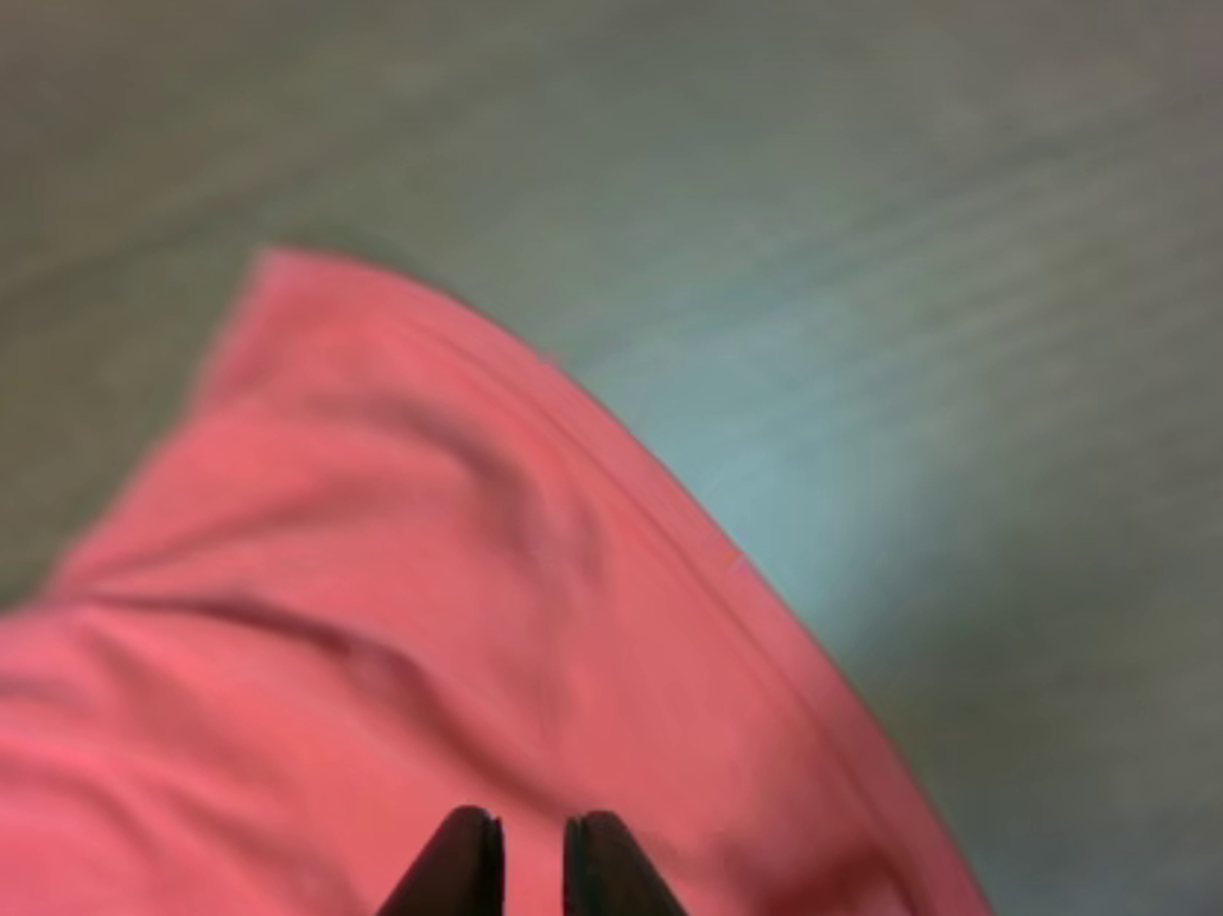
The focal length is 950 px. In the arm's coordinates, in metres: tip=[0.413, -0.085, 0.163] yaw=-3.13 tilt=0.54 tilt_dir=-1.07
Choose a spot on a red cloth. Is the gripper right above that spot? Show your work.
Red cloth: pixel (53, 827)
Spot straight below the gripper: (701, 667)
Offset right in the picture ~ -0.218 m
Offset up in the picture ~ -0.063 m
Picture right, in the arm's axes = (cos(yaw), sin(yaw)) = (cos(-3.13), sin(-3.13)) = (-1.000, -0.012)
Picture up, in the arm's axes = (-sin(yaw), cos(yaw)) = (0.012, -1.000)
Move = offset right * picture right + offset up * picture up = -0.218 * (-1.000, -0.012) + (-0.063) * (0.012, -1.000) = (0.217, 0.066) m
Goal = tip + move = (0.413, -0.085) + (0.217, 0.066) = (0.630, -0.019) m
Distance to move = sqrt(0.217**2 + 0.066**2) = 0.227 m
Lined up (within 0.02 m)? 0.227 >= 0.02, so no
